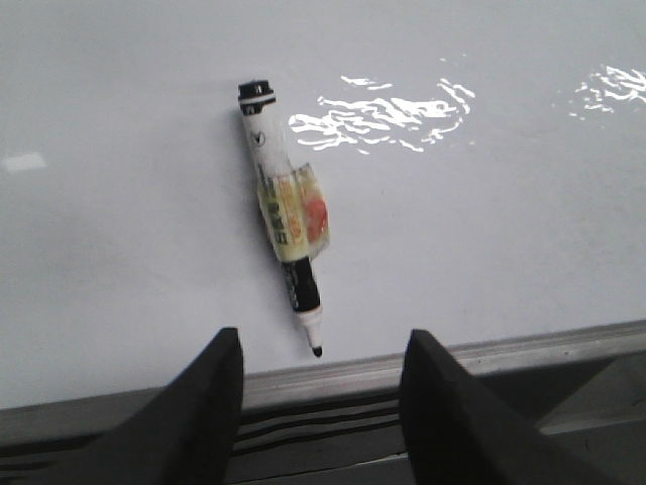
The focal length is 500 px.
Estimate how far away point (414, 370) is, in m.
0.11
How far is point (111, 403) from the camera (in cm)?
25.4
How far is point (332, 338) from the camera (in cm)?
26.3
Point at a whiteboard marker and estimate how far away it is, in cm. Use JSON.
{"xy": [279, 192], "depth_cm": 21.0}
